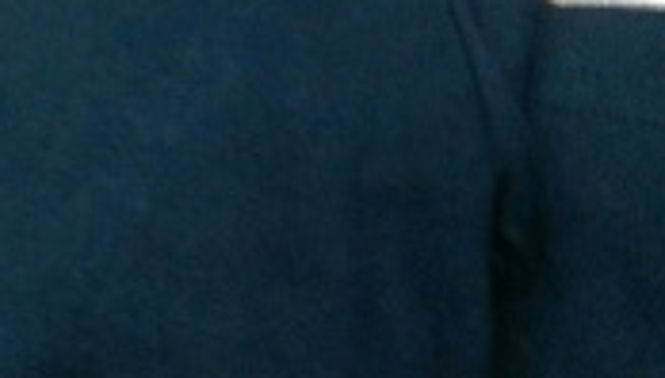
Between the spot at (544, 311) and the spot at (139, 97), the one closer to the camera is the spot at (544, 311).
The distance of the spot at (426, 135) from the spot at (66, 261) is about 7 cm.
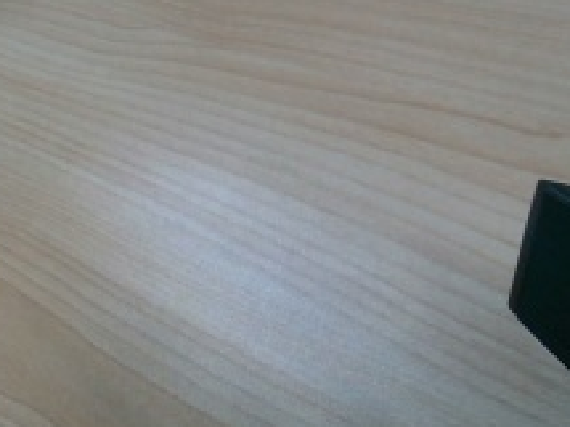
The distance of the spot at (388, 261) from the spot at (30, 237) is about 10 cm.
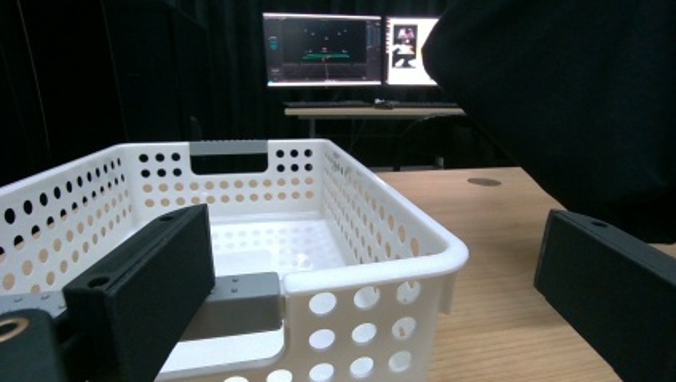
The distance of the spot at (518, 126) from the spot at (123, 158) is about 35 cm.
